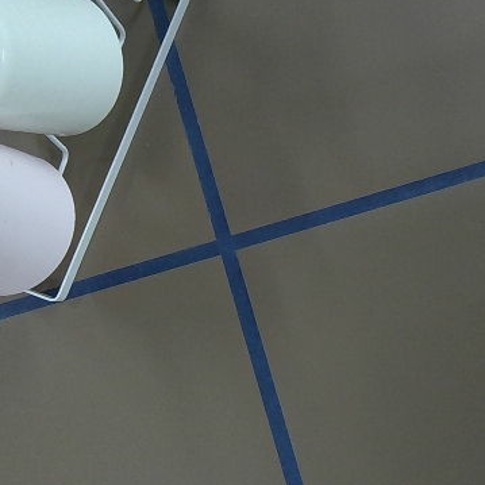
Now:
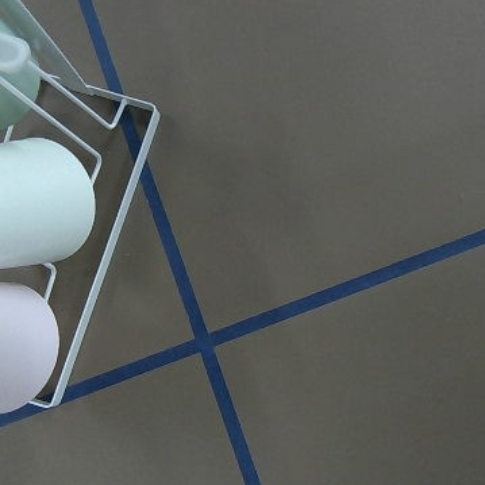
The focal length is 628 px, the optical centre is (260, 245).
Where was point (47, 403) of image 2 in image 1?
[53, 297]
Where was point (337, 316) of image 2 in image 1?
[372, 227]
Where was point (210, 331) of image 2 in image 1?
[233, 233]
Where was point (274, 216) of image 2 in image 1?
[312, 114]
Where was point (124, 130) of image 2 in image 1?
[152, 6]
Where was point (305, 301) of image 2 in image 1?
[339, 209]
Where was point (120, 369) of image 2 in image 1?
[133, 267]
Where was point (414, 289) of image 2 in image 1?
[457, 204]
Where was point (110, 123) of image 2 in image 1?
out of view
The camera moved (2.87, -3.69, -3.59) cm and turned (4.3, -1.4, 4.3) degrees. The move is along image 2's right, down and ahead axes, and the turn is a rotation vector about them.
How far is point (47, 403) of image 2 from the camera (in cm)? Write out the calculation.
In image 1: (53, 297)
Lens distortion: small
With the camera's turn undone = (53, 297) rotated by (-4.3, 1.4, -4.3) degrees = (74, 359)
Parallax in y = 359 - 403 = -44 px
Pixels from centre = 359 - 245 = 114 px
Depth = (focal length * move down - pixels from centre * move ahead) / parallax = (628 * (-3.69) - 114 * (-3.59)) / (-44) = (-2317.32 - (-409.26)) / (-44) = -1908.06 / (-44) = 43.4 cm
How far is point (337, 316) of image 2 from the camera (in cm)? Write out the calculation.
In image 1: (372, 227)
Lens distortion: small
With the camera's turn undone = (372, 227) rotated by (-4.3, 1.4, -4.3) degrees = (388, 265)
Parallax in x = 388 - 337 = 51 px
Pixels from centre = 388 - 260 = 128 px
Depth = (focal length * move right - pixels from centre * move ahead) / parallax = (628 * 2.87 - 128 * (-3.59)) / 51 = (1802.36 - (-459.52)) / 51 = 2261.88 / 51 = 44.4 cm
